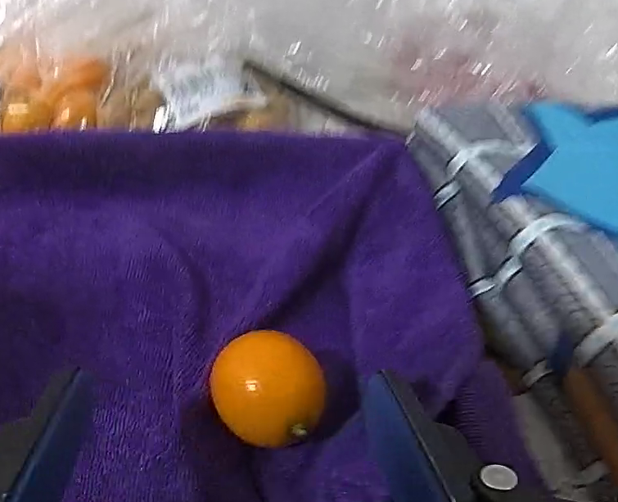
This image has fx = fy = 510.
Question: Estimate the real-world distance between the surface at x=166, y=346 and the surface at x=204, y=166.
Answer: 0.087 m

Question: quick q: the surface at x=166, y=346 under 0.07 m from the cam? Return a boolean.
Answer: false

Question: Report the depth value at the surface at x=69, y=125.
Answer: 0.257 m

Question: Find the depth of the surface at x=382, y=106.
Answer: 0.259 m

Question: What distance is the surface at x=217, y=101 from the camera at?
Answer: 0.254 m

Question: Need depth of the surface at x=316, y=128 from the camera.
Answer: 0.250 m

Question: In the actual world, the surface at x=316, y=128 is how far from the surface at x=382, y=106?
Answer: 0.040 m

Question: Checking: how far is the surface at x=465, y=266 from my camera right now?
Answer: 0.197 m

